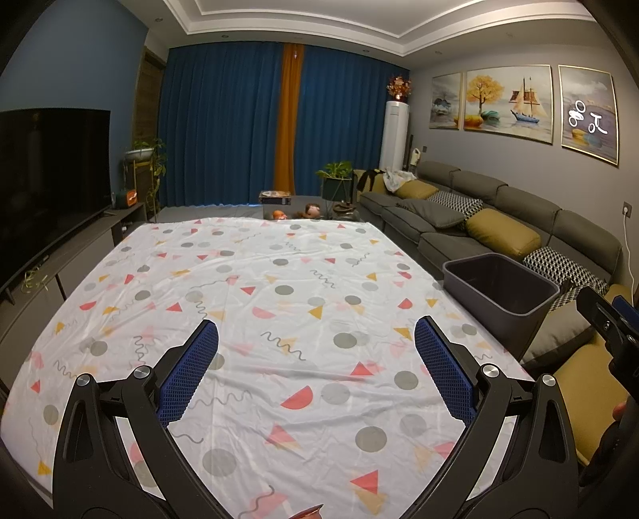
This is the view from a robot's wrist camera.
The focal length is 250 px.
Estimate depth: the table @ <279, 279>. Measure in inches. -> Roughly 17.3 inches.
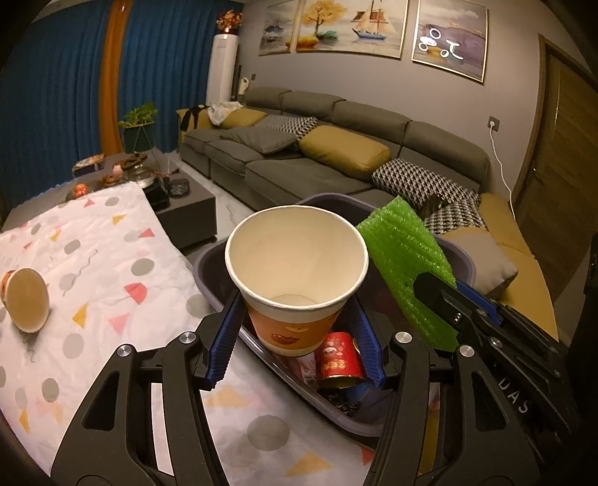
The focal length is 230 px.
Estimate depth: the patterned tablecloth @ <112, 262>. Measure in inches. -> Roughly 8.6 inches.
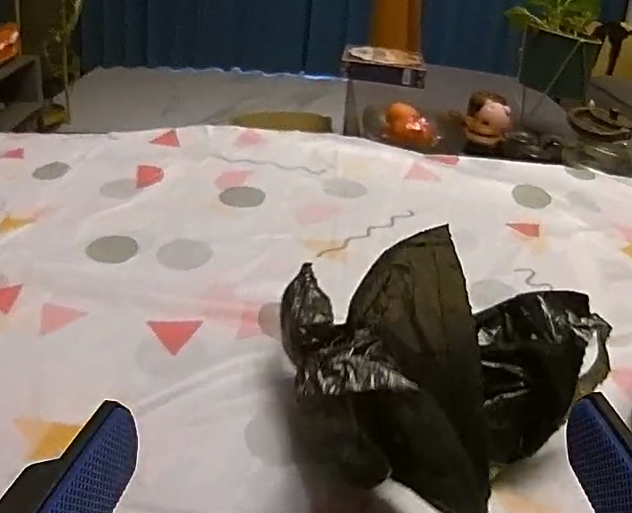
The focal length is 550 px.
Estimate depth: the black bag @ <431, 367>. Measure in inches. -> Roughly 5.5 inches.
